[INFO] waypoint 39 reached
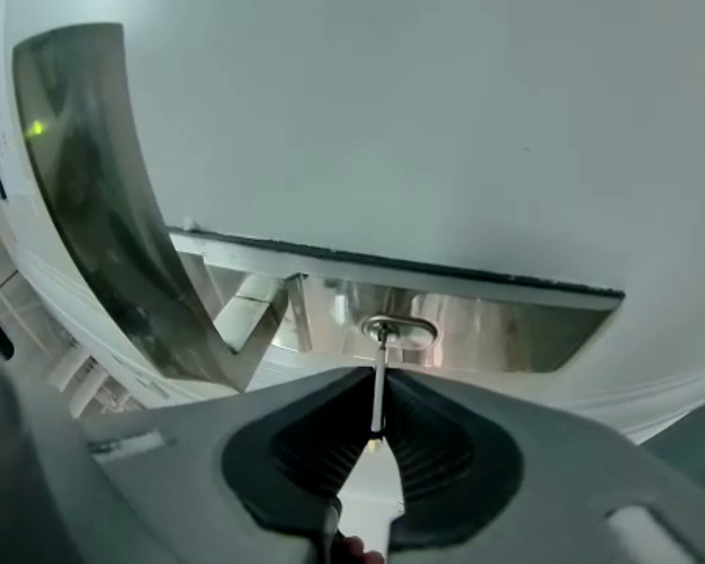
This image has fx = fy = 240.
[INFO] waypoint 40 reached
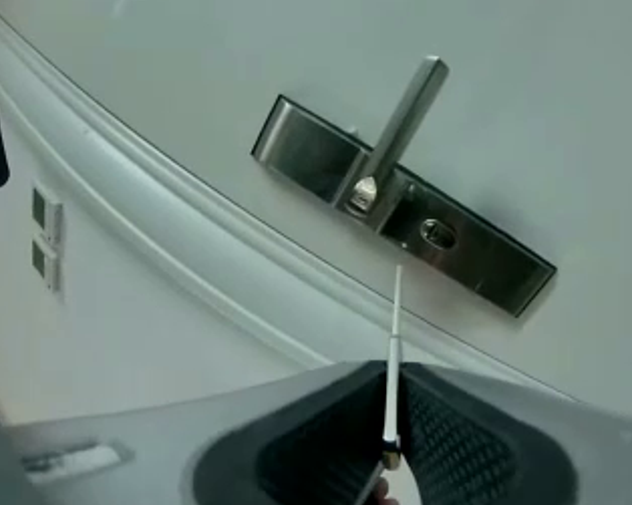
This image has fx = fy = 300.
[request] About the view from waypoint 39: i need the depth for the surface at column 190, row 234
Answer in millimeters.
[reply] 113
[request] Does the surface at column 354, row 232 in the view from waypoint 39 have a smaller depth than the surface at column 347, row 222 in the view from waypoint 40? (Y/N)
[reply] Y.
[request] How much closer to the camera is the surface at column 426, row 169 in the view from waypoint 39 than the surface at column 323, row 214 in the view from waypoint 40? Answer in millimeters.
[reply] 234
